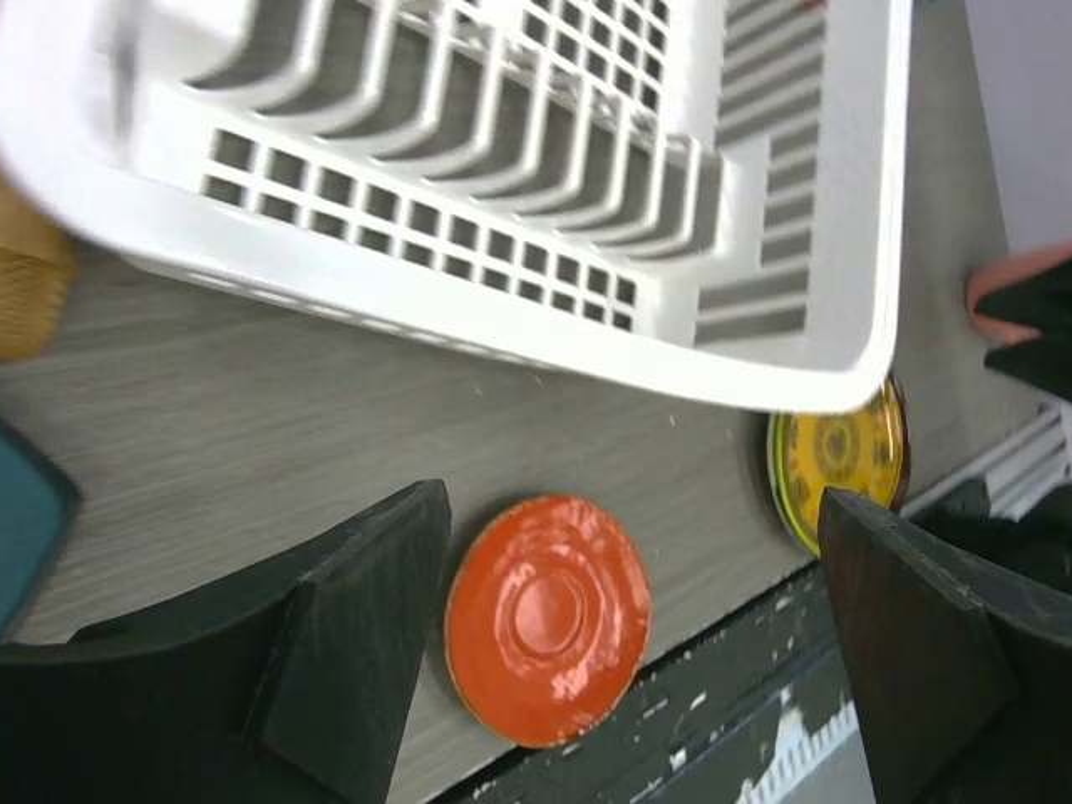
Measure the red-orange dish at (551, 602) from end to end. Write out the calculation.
True span ≈ 11.4 cm
Edge pixels: (493, 729), (602, 512)
Span in the image = √((602 − 493)² + (729 − 512)²) = 243 px
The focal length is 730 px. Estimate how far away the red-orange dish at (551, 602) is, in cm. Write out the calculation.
Depth = focal length × true span ÷ span in the image = 730 × 11.4 ÷ 243 = 34.2 cm
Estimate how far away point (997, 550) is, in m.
0.531
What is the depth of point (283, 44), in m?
0.292
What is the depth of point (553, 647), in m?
0.359
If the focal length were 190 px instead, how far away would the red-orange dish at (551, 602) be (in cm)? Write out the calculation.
Depth = focal length × true span ÷ span in the image = 190 × 11.4 ÷ 243 = 8.9 cm
